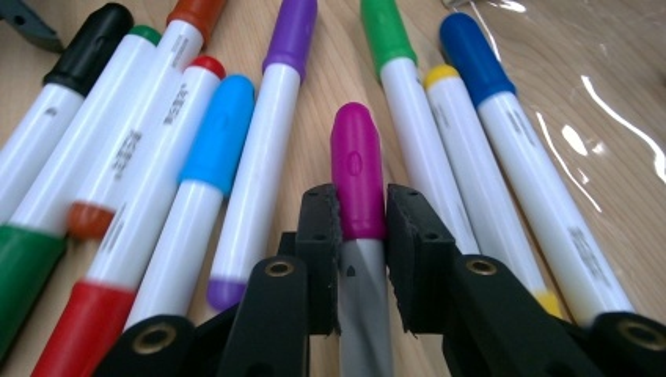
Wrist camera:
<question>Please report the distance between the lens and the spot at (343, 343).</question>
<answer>0.082 meters.</answer>
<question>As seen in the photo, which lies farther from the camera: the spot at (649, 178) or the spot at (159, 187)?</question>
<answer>The spot at (649, 178).</answer>
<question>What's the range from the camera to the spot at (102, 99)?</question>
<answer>0.121 meters.</answer>
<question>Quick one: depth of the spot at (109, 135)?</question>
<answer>0.118 meters.</answer>
